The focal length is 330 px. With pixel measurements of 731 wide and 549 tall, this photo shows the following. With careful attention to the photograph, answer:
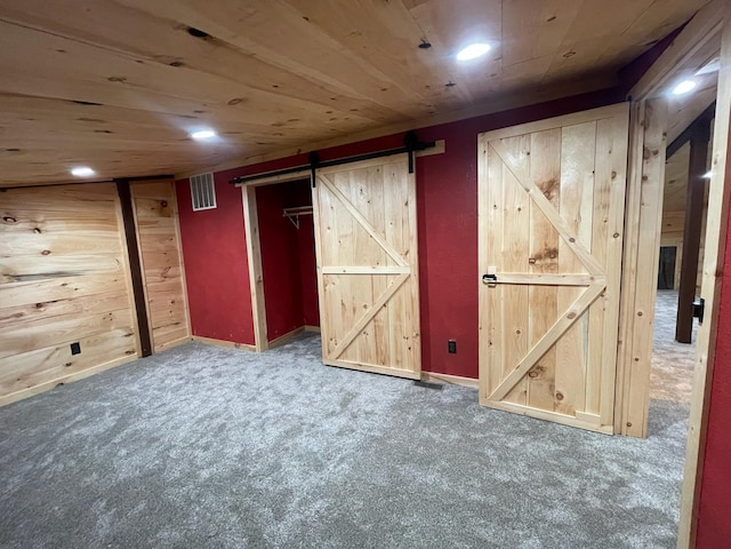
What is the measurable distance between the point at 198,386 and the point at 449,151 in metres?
3.09

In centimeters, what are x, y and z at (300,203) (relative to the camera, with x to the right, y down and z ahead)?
(-88, -98, 451)

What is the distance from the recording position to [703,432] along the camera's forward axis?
110 cm

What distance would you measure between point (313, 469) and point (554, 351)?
174 cm

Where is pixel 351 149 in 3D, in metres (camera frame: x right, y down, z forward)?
(-0.13, -1.17, 3.09)

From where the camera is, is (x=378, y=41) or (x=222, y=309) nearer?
(x=378, y=41)

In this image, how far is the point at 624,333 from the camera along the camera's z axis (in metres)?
2.04

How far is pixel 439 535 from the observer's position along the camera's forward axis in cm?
149

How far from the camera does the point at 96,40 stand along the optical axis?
112 centimetres

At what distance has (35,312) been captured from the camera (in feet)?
10.4

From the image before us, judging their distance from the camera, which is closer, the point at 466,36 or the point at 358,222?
the point at 466,36

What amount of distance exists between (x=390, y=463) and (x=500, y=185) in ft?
6.34

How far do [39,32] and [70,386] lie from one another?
351 centimetres

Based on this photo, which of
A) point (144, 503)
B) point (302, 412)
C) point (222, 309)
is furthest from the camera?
point (222, 309)

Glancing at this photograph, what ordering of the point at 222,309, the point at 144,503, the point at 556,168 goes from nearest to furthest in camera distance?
1. the point at 144,503
2. the point at 556,168
3. the point at 222,309

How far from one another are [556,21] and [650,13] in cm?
37

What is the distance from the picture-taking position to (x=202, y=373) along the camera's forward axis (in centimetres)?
341

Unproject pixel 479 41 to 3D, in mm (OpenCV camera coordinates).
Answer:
(515, -1053, 1495)

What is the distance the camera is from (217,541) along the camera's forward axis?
5.00 feet

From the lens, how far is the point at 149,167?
11.3ft

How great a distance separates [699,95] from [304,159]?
3.51 metres

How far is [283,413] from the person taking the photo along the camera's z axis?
8.43ft
